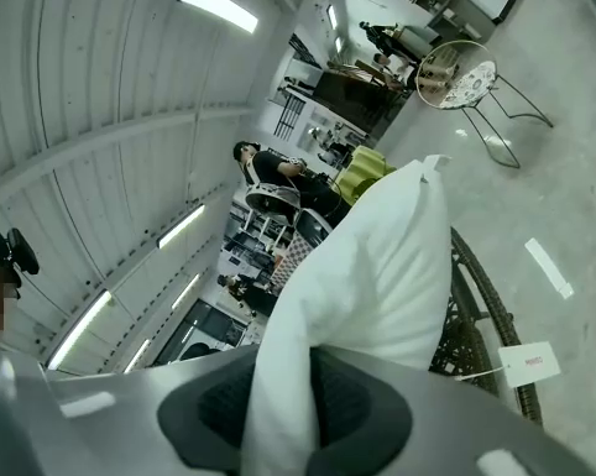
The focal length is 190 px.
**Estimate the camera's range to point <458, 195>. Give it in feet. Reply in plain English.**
About 3.9 ft from the camera.

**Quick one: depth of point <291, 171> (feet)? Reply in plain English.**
Somewhere near 4.7 ft.

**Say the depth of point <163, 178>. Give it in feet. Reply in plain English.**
About 7.7 ft.

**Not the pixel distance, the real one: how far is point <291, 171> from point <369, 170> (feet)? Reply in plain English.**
About 2.9 ft apart.

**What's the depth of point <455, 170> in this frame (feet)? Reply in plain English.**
Roughly 4.3 ft from the viewpoint.

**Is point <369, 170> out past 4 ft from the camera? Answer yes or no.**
Yes

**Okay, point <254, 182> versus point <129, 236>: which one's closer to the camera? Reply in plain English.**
Should be point <254, 182>.

